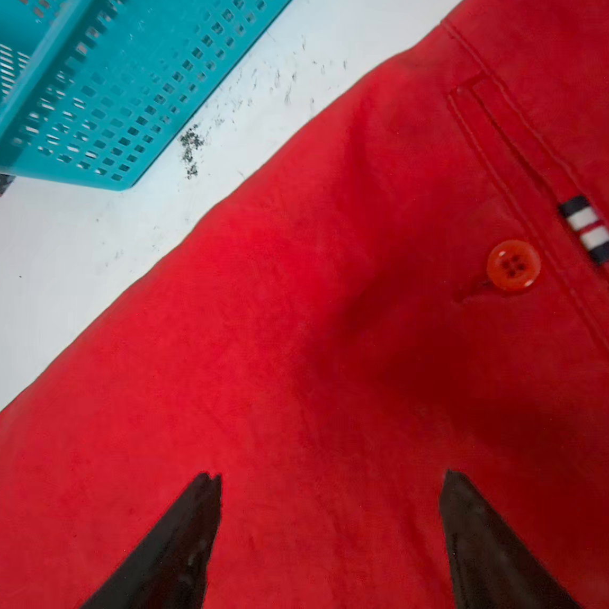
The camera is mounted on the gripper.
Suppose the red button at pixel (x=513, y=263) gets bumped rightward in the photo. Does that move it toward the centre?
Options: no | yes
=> no
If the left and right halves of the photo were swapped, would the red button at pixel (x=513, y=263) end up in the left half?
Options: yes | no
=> yes
